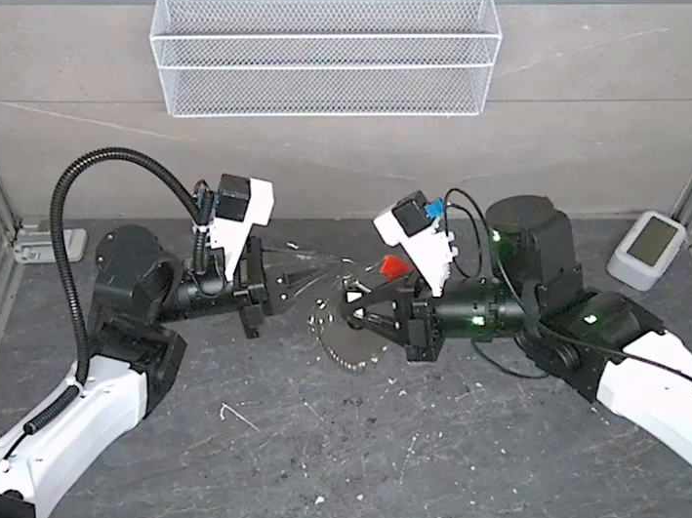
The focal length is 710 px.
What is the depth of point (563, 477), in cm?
93.9
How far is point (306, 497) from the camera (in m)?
0.918
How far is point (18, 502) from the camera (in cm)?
45.4
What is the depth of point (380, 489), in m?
0.926
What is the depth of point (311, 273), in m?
0.696
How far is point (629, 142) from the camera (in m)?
1.164
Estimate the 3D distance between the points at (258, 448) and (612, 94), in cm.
74.7
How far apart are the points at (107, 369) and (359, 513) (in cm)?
43.8
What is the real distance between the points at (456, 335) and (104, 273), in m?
0.320
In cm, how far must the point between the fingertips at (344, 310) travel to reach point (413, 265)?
10.4
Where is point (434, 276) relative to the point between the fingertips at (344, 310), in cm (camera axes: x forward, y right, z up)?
-6.9, 8.0, 3.4
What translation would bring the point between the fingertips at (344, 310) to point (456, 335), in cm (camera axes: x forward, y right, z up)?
-5.8, 10.2, -2.0
